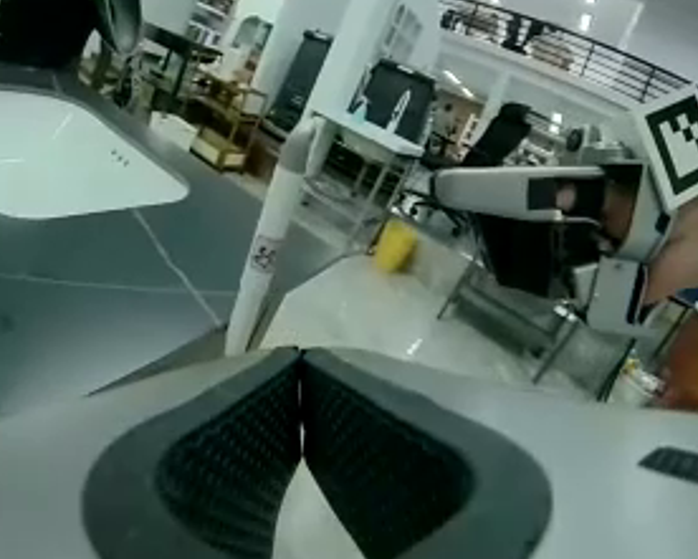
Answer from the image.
Question: Which of pixel x=355, y=249 or pixel x=1, y=170 is the shorter distance from the camera?
Answer: I'd say pixel x=1, y=170.

Question: How far is pixel x=360, y=137 from pixel x=337, y=337 in meters?
Answer: approx 1.31 m

Question: distance camera pixel x=337, y=337
[meters]
Answer: Looks like 1.70 m.

Question: Is pixel x=327, y=302 further away from the camera than pixel x=332, y=110? Return a boolean.
Answer: False

Question: I want to know how far pixel x=360, y=137 is from the camera. [meters]
Answer: Around 2.32 m.

Question: Depth estimate for pixel x=193, y=44, please. [meters]
Answer: Its depth is about 2.39 m.

